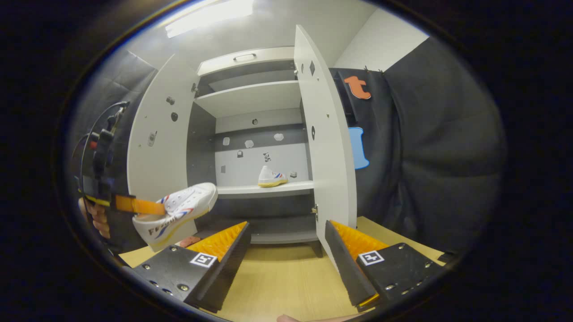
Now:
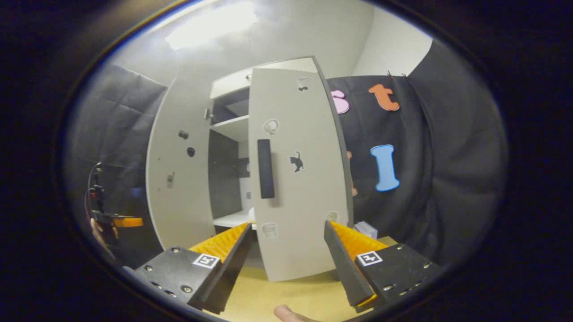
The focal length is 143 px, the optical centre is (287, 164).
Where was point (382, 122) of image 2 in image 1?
[353, 108]
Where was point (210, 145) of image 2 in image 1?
[191, 115]
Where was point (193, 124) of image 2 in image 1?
[180, 93]
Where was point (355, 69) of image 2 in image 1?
[336, 62]
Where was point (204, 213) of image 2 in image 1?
[181, 178]
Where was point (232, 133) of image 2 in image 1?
[212, 107]
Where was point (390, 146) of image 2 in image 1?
[360, 129]
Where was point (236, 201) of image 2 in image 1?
[211, 174]
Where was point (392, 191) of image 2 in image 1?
[362, 170]
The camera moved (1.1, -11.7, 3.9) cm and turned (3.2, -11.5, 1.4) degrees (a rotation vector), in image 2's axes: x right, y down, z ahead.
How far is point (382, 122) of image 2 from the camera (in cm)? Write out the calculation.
Match in image 1: (353, 108)
Lens distortion: too large to triangulate
Estimated depth ≈ 79.4 cm
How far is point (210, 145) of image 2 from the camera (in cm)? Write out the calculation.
Match in image 1: (191, 115)
Lens distortion: too large to triangulate
Estimated depth ≈ 57.0 cm
